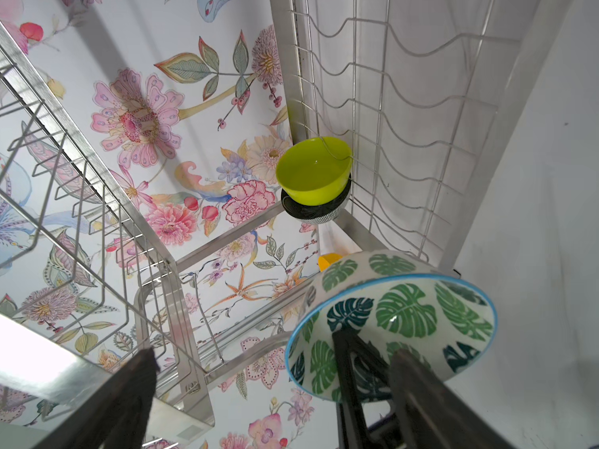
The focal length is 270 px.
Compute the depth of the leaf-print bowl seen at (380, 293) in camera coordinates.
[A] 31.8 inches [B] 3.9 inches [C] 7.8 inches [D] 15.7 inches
C
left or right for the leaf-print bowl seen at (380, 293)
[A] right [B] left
A
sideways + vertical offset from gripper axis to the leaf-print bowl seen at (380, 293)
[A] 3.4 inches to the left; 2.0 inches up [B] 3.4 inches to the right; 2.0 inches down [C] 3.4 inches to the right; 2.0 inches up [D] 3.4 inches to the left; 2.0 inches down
B
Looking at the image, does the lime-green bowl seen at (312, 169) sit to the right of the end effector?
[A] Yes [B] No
A
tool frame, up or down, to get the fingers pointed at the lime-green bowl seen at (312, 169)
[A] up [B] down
B
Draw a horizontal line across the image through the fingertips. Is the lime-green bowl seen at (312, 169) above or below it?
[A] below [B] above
B
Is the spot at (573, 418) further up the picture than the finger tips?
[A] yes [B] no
B
